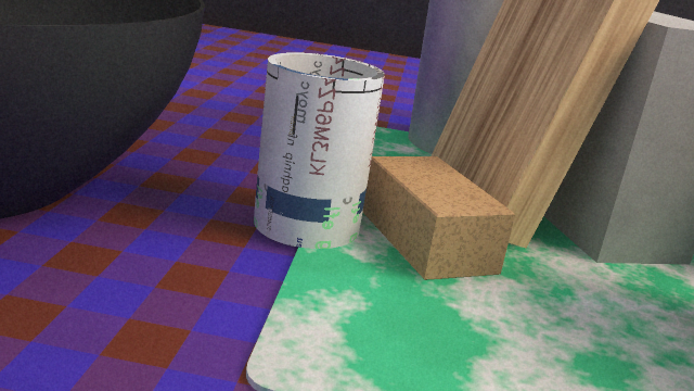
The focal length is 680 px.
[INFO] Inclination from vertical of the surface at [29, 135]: 29 deg
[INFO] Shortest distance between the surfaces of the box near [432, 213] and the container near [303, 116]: 8 mm
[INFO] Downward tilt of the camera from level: 22 deg
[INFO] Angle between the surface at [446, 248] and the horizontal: 90 deg
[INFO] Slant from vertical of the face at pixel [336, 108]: 0 deg
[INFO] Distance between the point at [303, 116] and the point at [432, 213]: 65 mm
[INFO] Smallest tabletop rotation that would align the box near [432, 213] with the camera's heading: 24 deg
